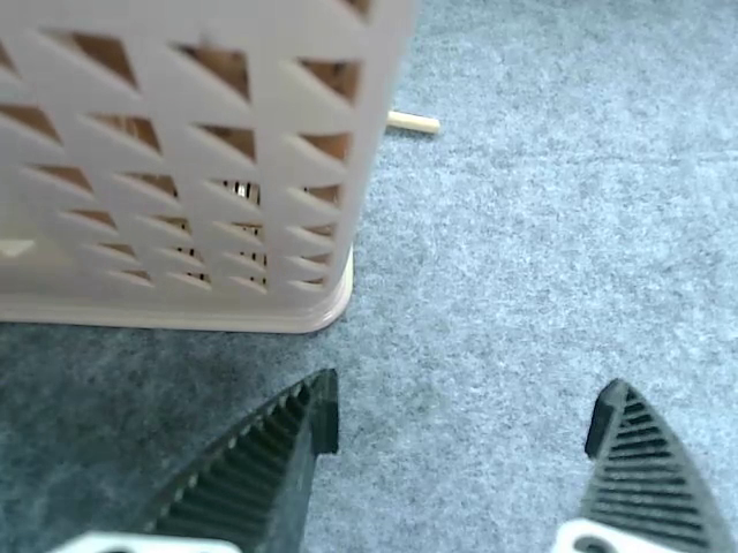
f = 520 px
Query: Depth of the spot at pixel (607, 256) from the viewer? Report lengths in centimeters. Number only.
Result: 20.9
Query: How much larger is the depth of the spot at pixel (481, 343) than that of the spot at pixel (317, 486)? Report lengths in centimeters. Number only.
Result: 2.7
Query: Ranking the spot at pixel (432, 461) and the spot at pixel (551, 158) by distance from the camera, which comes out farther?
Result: spot at pixel (551, 158)
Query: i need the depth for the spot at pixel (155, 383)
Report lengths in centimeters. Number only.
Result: 16.3
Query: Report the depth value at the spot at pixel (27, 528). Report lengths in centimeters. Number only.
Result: 14.3
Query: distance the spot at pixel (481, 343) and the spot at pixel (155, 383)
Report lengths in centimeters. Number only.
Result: 10.9
